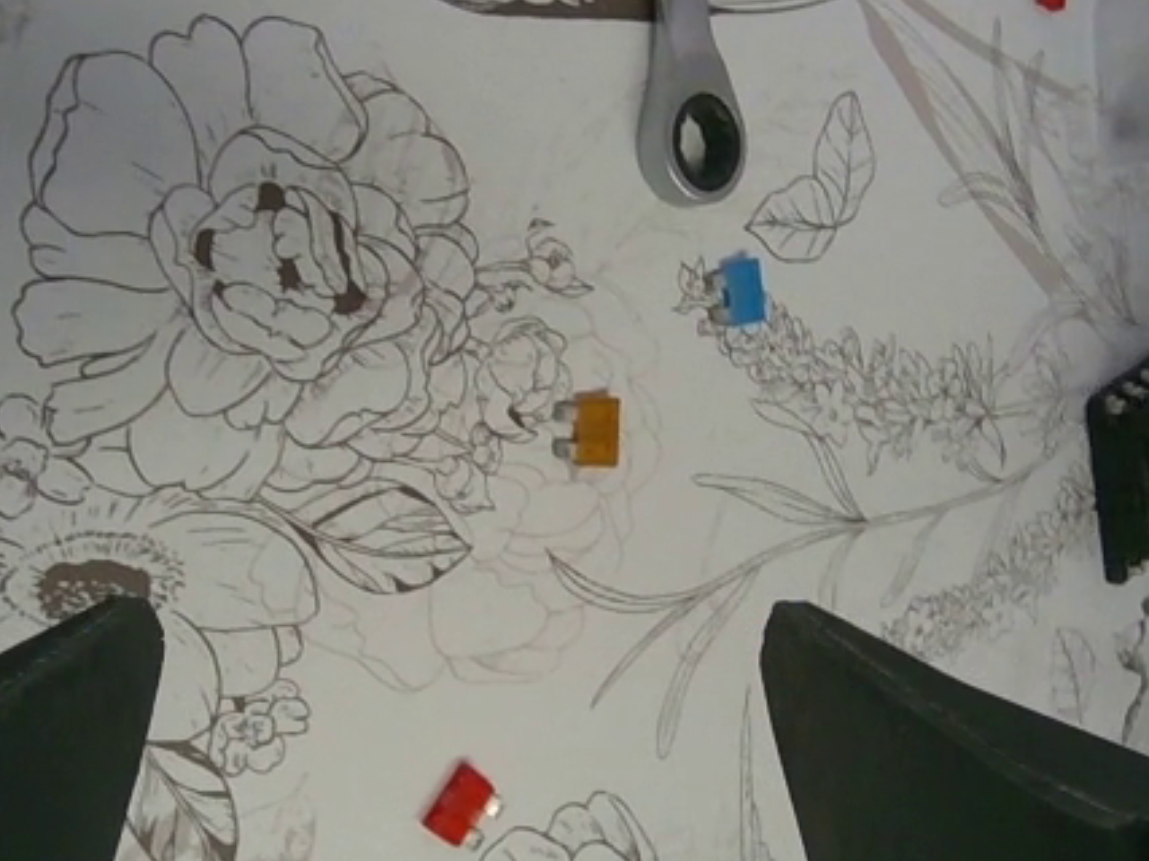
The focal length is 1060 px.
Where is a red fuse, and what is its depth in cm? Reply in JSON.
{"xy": [469, 800], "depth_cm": 27.6}
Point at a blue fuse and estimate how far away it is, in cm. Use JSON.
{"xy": [738, 281], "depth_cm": 31.0}
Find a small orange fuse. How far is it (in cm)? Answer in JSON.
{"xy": [593, 447], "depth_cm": 28.6}
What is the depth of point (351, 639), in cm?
25.4
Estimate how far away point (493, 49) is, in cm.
26.0
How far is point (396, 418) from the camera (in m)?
0.26
